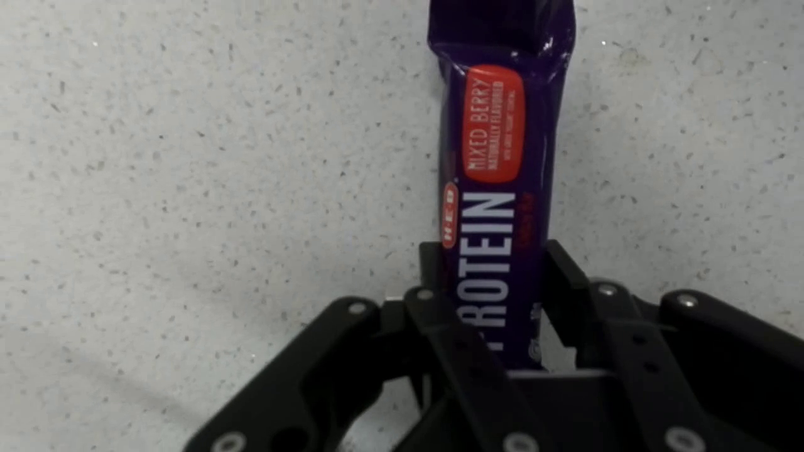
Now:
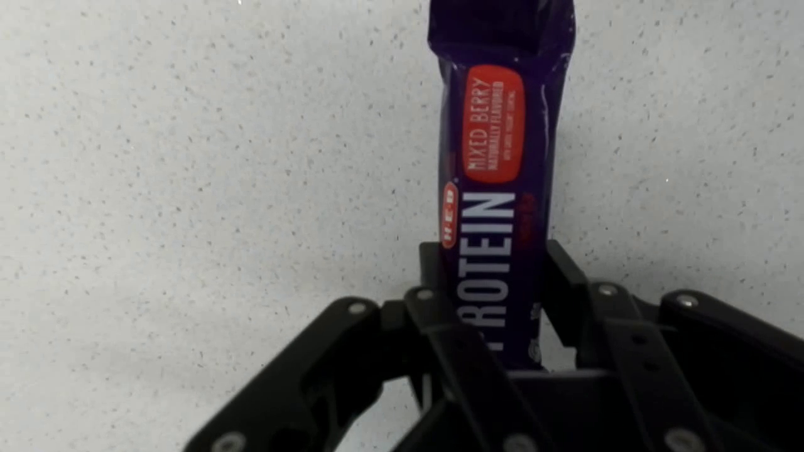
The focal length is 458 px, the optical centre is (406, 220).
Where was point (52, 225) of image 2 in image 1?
out of view
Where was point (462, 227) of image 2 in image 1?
moved
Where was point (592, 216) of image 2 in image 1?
[771, 40]
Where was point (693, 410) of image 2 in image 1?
on the gripper
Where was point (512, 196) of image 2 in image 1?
moved
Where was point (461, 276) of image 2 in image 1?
moved
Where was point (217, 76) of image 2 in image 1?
out of view
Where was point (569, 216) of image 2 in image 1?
[737, 27]
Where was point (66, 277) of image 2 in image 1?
out of view
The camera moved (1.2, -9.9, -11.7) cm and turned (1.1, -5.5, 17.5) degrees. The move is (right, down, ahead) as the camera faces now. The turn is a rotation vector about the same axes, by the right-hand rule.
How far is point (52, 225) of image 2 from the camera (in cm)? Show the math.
In image 1: out of view, so can't triangulate
Estimated depth ≈ 29.8 cm
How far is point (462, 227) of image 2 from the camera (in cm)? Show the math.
In image 1: it moved, so can't triangulate
Estimated depth ≈ 14.5 cm
